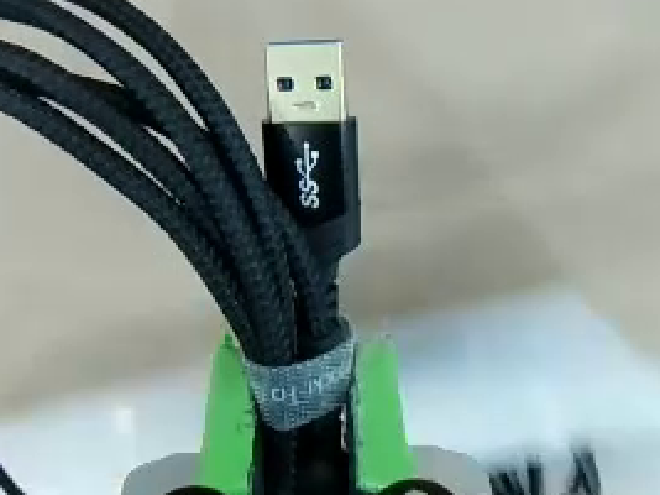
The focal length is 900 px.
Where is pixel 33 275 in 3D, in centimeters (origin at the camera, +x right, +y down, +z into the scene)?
(-11.7, 1.2, 34.3)

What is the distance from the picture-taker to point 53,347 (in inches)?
14.06

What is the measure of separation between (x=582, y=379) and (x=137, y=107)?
0.539 feet

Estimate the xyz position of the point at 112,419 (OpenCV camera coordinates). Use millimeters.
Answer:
(-91, 74, 368)

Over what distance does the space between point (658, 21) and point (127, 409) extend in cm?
26.0

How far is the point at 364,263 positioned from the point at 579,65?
0.357 ft

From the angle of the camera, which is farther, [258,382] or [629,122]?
[629,122]

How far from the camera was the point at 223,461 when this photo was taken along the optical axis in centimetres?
11.8

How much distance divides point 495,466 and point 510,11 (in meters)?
0.156

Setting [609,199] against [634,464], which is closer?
[634,464]

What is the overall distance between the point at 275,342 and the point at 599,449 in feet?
0.460

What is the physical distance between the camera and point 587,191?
1.080 feet

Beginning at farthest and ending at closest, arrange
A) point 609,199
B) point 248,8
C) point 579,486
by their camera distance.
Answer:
point 609,199 → point 248,8 → point 579,486

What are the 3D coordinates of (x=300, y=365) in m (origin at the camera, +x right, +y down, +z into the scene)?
(-0.004, 0.018, 0.134)

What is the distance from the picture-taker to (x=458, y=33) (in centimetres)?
30.4

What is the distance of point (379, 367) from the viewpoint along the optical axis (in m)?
0.139

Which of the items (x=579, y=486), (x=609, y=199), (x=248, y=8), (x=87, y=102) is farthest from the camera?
(x=609, y=199)

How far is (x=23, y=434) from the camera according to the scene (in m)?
0.373

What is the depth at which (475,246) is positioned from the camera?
338 millimetres

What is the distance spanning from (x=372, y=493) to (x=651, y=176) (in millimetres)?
252

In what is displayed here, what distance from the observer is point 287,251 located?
0.433ft

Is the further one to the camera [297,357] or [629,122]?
[629,122]

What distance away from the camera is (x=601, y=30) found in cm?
30.4
